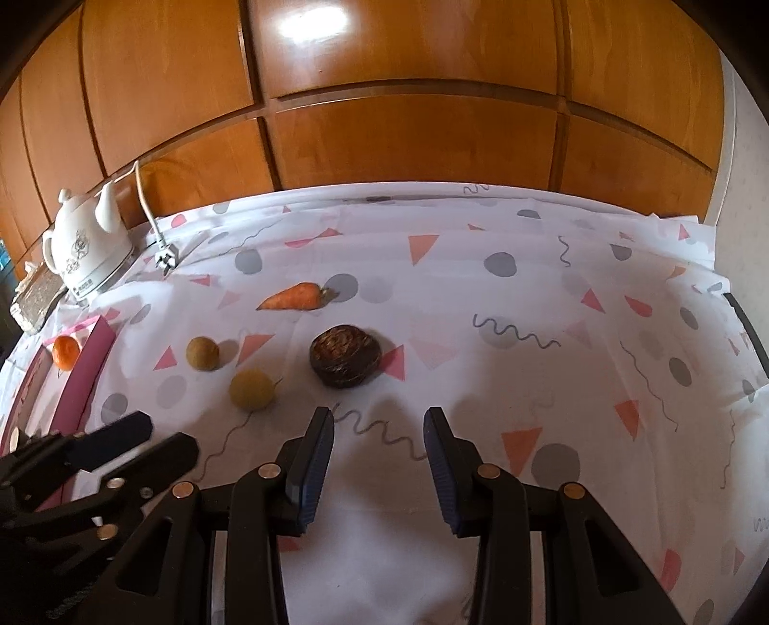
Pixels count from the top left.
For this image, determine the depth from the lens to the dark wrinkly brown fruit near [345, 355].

Close to 16.8 cm.

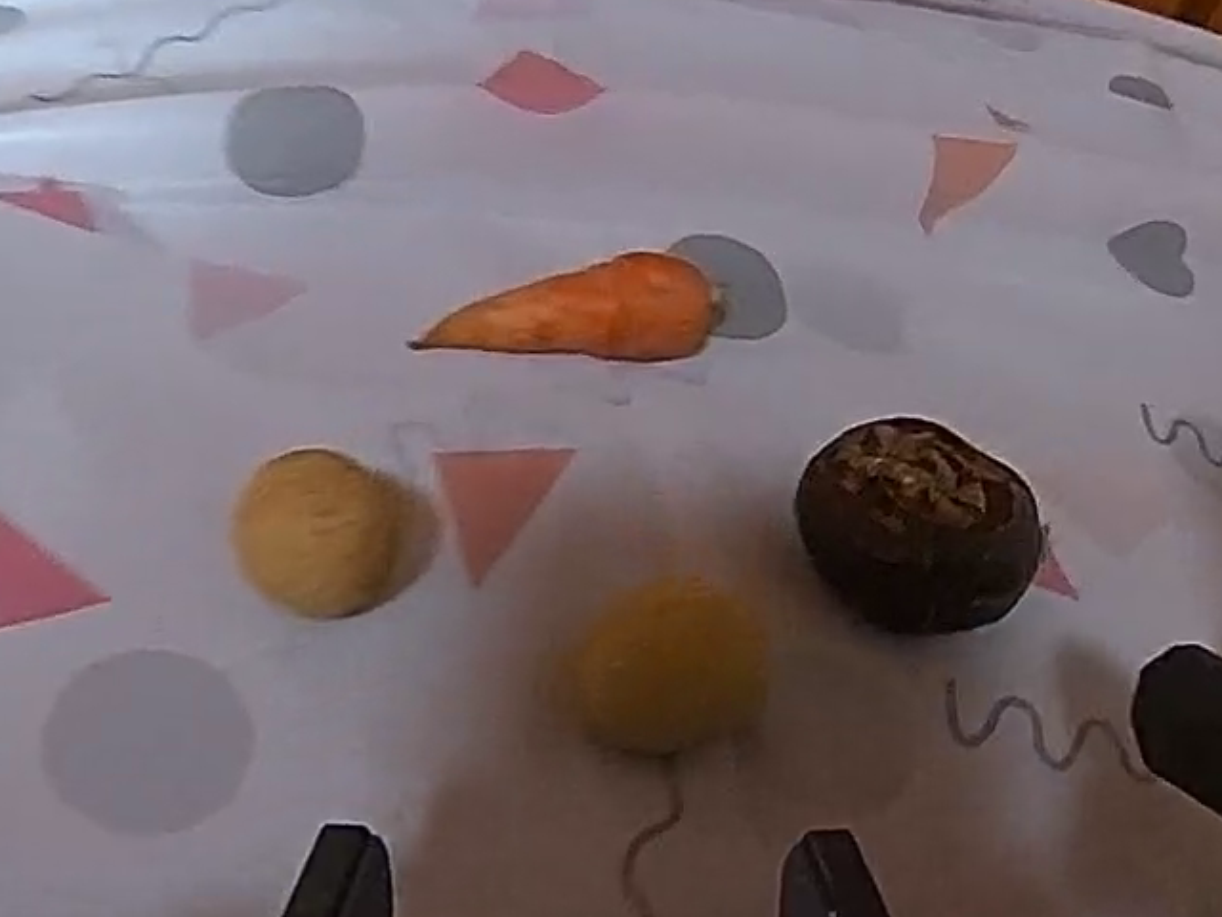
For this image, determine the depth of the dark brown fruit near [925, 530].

Close to 19.1 cm.

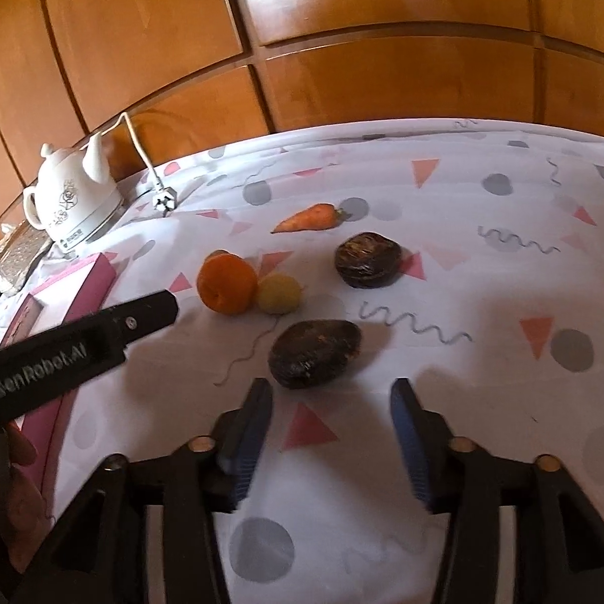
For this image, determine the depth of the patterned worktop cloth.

Close to 15.1 cm.

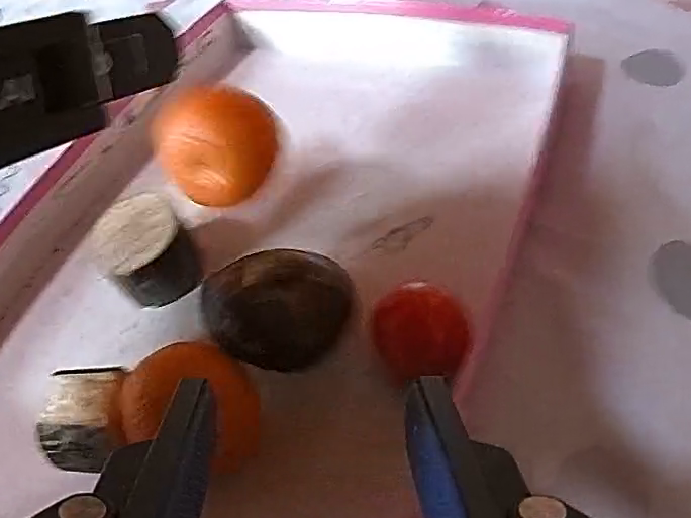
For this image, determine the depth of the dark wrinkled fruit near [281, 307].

Close to 17.6 cm.

